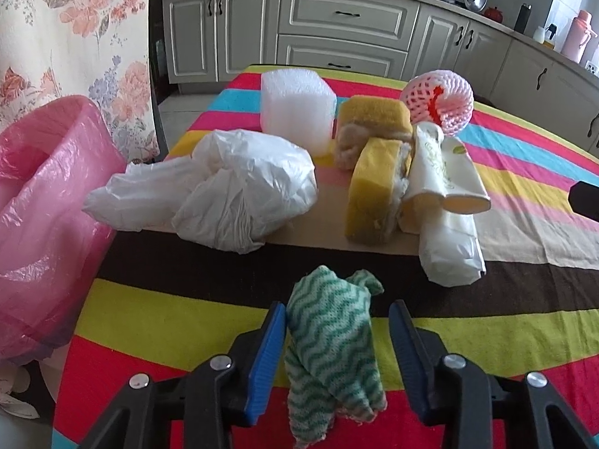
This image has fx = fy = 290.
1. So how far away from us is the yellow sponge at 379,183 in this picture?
Approx. 15 cm.
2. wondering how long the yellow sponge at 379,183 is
Approx. 7 cm.
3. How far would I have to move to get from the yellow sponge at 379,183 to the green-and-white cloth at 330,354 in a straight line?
Approx. 9 cm.
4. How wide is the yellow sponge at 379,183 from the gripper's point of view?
Approx. 3 cm.
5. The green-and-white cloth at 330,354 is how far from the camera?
Approx. 11 cm.
